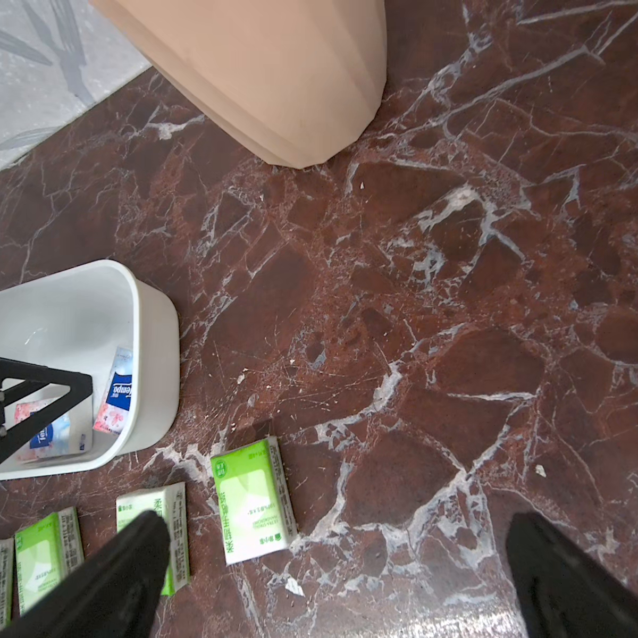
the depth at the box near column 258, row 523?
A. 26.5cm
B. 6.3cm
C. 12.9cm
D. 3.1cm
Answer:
A
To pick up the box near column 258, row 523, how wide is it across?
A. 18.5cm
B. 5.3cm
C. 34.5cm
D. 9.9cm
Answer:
B
